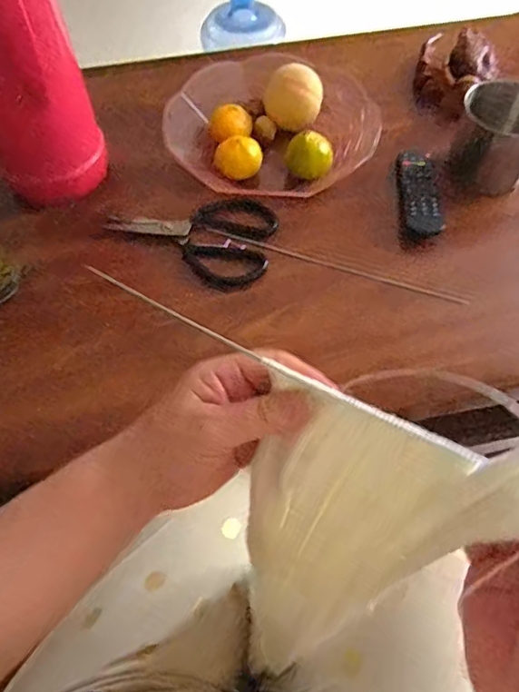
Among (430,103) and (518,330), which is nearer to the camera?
(518,330)

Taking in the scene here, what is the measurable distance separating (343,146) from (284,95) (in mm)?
100

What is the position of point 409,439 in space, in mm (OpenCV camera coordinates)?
(74, 46, 270)

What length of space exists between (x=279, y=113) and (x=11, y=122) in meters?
0.330

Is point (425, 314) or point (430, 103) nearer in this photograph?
point (425, 314)

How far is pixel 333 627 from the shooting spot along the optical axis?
371 millimetres

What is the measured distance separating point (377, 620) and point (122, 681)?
0.194 m

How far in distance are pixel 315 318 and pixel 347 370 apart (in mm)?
67

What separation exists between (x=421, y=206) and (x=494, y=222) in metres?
0.092

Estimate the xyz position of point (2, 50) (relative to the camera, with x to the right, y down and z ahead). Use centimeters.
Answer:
(-23.7, -27.2, 50.3)

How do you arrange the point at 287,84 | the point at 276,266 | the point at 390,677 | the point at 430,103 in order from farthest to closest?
the point at 430,103
the point at 287,84
the point at 276,266
the point at 390,677

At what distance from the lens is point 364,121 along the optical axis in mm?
698

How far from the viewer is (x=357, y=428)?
279 mm

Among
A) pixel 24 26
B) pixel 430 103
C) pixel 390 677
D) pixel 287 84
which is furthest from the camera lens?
pixel 430 103

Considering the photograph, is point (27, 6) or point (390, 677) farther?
point (27, 6)

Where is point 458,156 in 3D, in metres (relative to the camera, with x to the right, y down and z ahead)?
(0.251, -0.238, 0.688)

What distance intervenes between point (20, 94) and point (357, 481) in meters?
0.489

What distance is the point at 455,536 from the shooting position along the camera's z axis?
266 mm

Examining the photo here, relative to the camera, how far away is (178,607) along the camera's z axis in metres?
0.454

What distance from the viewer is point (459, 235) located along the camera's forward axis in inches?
25.41

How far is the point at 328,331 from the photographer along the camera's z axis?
586 millimetres

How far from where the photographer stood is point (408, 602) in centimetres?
41.0

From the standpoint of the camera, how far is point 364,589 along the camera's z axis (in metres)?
0.328
